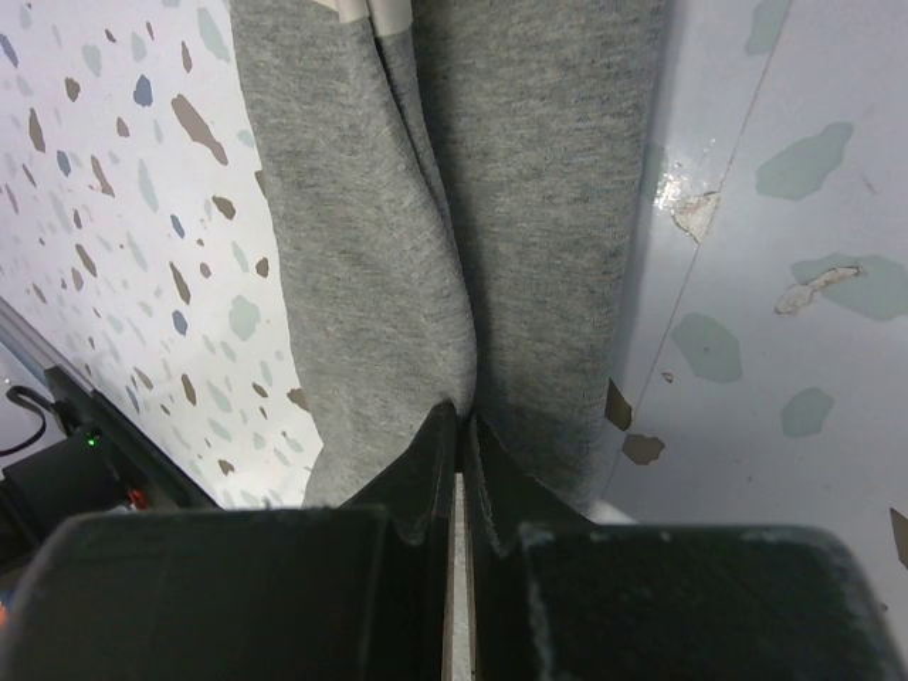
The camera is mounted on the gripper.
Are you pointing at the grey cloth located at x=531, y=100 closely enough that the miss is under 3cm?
no
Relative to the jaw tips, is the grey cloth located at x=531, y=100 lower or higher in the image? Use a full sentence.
The grey cloth located at x=531, y=100 is higher in the image.
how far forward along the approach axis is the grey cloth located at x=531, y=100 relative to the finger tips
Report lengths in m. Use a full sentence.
Ignoring sideways offset, the grey cloth located at x=531, y=100 is ahead of the fingertips along the gripper's axis by 0.022m.
